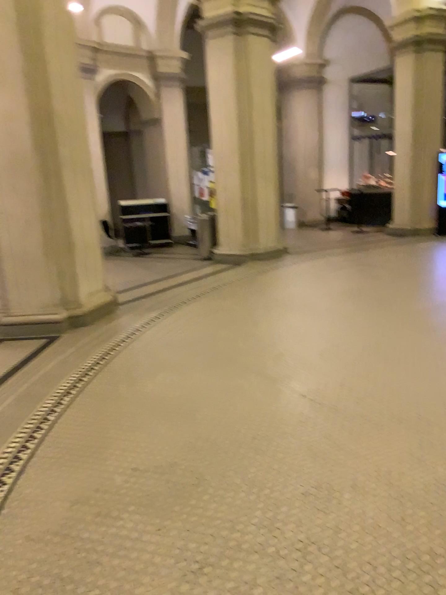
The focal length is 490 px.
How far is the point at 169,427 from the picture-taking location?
10.2 feet

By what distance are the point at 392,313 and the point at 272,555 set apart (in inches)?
131

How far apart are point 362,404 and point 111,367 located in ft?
6.77

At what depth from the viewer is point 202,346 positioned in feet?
14.7

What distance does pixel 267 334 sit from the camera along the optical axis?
15.0 feet

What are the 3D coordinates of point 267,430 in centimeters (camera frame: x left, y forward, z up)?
(-28, 300, -85)

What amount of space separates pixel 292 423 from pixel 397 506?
0.91 m

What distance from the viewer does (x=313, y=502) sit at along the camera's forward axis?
2.32 metres

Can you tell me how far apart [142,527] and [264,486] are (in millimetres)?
632

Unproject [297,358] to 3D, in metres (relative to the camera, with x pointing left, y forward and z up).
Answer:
(-0.62, 4.09, -0.55)

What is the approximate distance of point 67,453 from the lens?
2.88 meters

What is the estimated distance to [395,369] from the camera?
12.4 feet

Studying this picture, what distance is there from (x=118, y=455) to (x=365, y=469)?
4.46 ft

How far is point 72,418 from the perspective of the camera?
10.9 feet

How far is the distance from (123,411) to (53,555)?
1304 millimetres

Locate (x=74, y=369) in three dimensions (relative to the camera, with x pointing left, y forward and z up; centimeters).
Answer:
(125, 416, -66)

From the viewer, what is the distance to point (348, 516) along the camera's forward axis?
2209mm

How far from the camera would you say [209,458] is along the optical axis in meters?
2.75
